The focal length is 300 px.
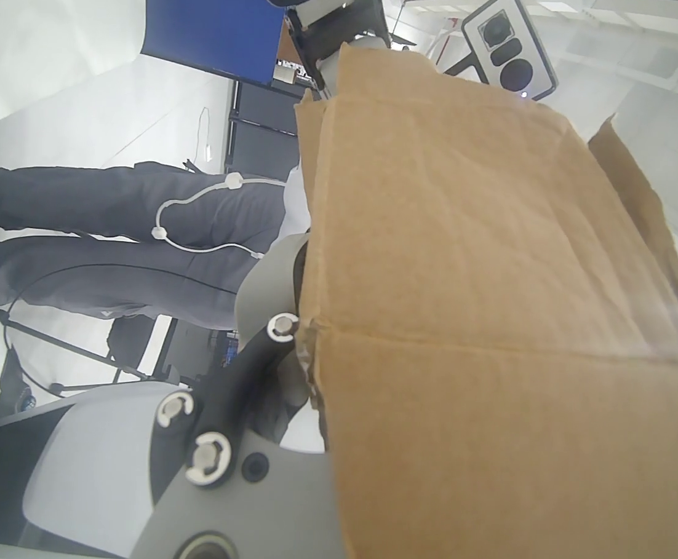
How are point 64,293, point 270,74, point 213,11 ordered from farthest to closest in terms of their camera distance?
point 64,293, point 270,74, point 213,11

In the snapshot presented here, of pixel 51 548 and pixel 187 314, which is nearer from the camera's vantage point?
pixel 51 548

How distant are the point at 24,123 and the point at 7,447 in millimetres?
1080

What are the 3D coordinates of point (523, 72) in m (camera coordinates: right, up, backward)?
(0.114, 0.127, -0.173)

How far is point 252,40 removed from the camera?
45.8 centimetres

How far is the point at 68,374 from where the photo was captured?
4.487ft

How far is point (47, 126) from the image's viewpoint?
96.4cm

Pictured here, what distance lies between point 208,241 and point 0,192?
0.569 metres

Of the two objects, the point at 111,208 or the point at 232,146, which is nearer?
the point at 111,208

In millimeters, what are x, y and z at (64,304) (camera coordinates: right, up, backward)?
(-695, -66, -685)

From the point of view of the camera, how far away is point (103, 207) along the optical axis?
708 millimetres

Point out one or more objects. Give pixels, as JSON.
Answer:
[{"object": "carton", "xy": [493, 246]}]

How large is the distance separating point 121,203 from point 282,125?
3.880 meters

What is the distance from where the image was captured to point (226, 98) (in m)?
3.867

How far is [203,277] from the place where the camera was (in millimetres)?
719

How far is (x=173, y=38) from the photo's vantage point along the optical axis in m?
0.424

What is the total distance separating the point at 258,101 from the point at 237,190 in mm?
4079

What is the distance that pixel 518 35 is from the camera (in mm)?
166
